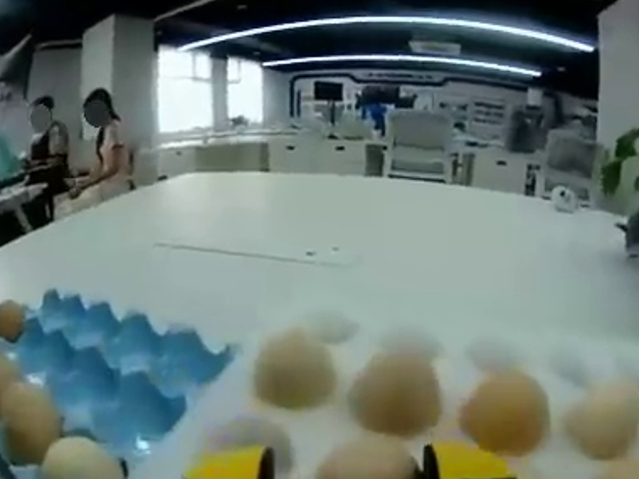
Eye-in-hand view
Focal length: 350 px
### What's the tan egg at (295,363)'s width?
Maybe 1.5 inches.

